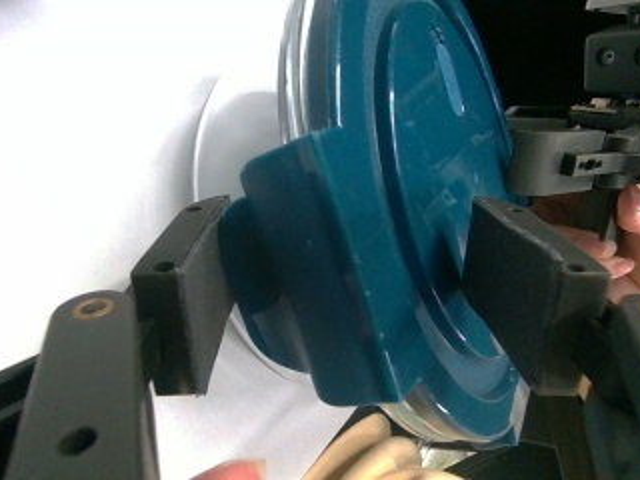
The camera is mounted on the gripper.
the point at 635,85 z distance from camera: 8.7 in
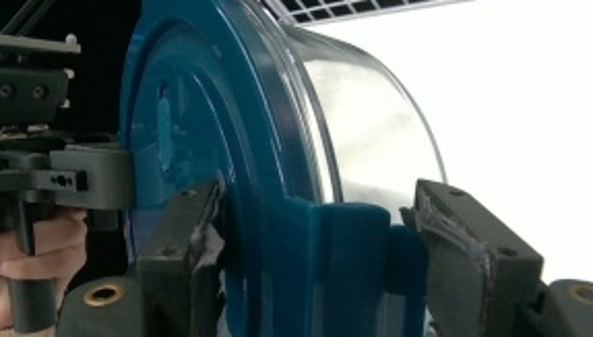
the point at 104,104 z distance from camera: 43.2 in
